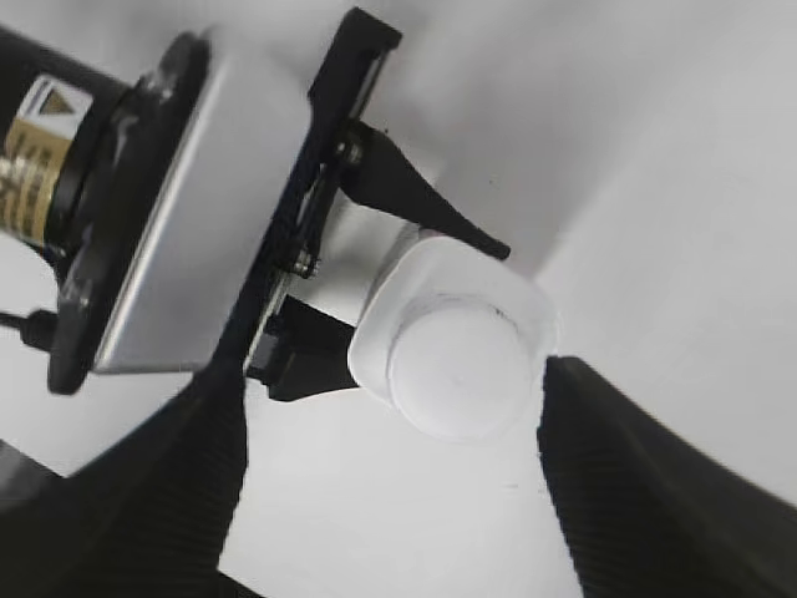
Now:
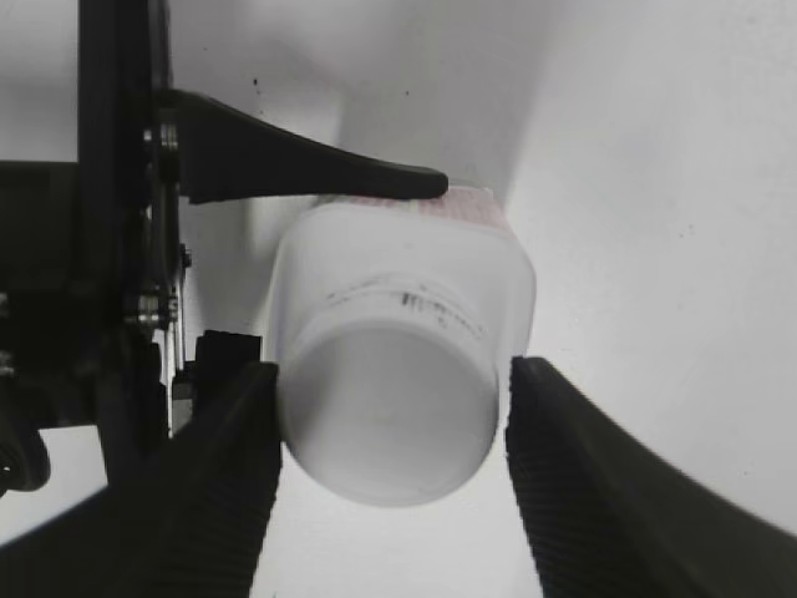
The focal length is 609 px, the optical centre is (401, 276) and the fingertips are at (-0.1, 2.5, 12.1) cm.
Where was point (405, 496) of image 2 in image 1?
[458, 434]
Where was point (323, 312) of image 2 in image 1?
[437, 302]
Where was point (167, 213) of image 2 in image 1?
[321, 203]
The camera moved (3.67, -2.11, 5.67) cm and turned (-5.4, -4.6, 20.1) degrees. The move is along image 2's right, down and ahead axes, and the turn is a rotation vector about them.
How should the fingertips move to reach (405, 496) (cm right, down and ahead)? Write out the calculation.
Match in image 1: (458, 434)
Lens distortion: small
With the camera's turn undone = (458, 434) rotated by (5.4, 4.6, -20.1) degrees = (546, 340)
Parallax in y = 340 - 496 = -156 px
Pixels from centre = 340 - 276 = 64 px
Depth = (focal length · move down - pixels from centre · move ahead) / parallax = (609 · (-2.11) - 64 · 5.67) / (-156) = (-1284.99 - 362.88) / (-156) = -1647.87 / (-156) = 10.6 cm
Right of the camera = (x - centre x) · depth / focal length = (405 - 401) · 10.6 / 609 = 0.1 cm
Down from the camera = (y - centre y) · depth / focal length = (496 - 276) · 10.6 / 609 = 3.8 cm
Offset = (right, down, depth) - fingertips = (0.1, 3.8, 10.6) - (-0.1, 2.5, 12.1) = (0.2, 1.3, -1.5) cm
Would the fingertips close on that exact spot? yes
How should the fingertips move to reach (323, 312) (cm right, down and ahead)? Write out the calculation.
Match in image 1: (437, 302)
Lens distortion: small
With the camera's turn undone = (437, 302) rotated by (5.4, 4.6, -20.1) degrees = (482, 223)
Parallax in x = 482 - 323 = 159 px
Pixels from centre = 482 - 401 = 81 px
Depth = (focal length · move right - pixels from centre · move ahead) / parallax = (609 · 3.67 - 81 · 5.67) / 159 = (2235.03 - 459.27) / 159 = 1775.76 / 159 = 11.2 cm
Right of the camera = (x - centre x) · depth / focal length = (323 - 401) · 11.2 / 609 = -1.4 cm
Down from the camera = (y - centre y) · depth / focal length = (312 - 276) · 11.2 / 609 = 0.7 cm
Offset = (right, down, depth) - fingertips = (-1.4, 0.7, 11.2) - (-0.1, 2.5, 12.1) = (-1.3, -1.8, -0.9) cm
Would the fingertips close on that exact spot? no
